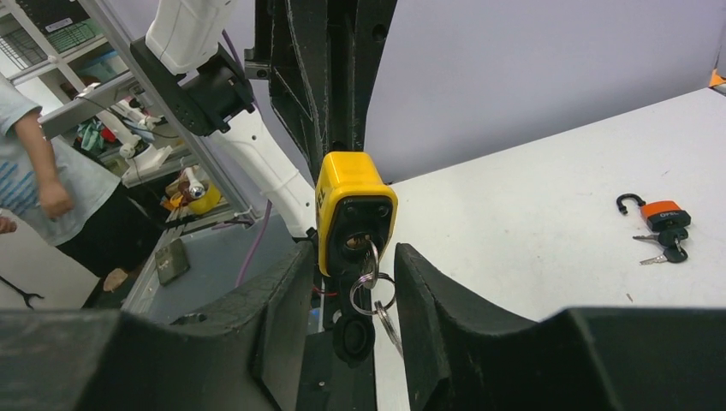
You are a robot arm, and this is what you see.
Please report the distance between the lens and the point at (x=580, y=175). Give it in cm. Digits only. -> 65.8
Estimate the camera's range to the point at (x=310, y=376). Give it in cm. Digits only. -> 53.8
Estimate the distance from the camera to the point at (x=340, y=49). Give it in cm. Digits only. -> 18.1
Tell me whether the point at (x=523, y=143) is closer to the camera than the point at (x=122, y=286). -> yes
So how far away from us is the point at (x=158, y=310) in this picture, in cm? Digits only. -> 78.8
